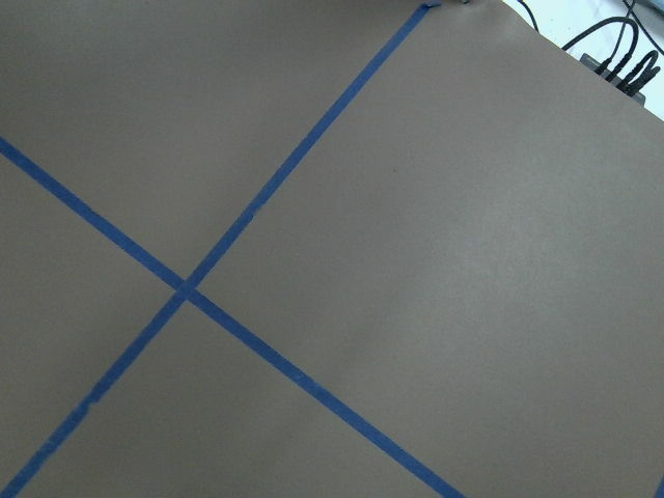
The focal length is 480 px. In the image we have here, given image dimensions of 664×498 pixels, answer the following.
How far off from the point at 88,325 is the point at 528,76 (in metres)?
0.439

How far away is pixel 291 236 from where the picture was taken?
15.28 inches

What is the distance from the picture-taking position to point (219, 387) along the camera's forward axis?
35.2 centimetres

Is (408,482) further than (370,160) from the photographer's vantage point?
No

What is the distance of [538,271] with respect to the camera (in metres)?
0.407

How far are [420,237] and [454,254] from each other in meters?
0.032

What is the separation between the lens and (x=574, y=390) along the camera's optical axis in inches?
15.17

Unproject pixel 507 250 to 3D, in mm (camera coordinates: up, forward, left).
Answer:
(-3, 409, -149)

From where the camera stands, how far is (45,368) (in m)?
0.340

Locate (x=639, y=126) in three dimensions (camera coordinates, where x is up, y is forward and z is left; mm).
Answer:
(116, 458, -294)

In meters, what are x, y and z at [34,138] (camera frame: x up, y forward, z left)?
(0.087, 0.382, 0.238)

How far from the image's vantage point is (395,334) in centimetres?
37.9

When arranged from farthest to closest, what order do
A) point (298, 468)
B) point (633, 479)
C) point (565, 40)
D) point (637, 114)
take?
1. point (565, 40)
2. point (637, 114)
3. point (633, 479)
4. point (298, 468)

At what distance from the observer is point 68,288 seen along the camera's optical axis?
1.169 ft

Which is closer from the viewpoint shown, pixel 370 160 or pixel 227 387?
pixel 227 387

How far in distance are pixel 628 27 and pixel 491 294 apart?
460mm

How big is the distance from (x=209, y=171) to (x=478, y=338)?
258mm

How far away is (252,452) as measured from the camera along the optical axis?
34.4cm

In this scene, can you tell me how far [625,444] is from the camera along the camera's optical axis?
37.9cm

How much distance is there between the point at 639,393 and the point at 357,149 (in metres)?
0.308

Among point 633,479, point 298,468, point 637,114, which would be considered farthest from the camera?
point 637,114

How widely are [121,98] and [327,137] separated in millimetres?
174

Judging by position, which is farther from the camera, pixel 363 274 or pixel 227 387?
pixel 363 274
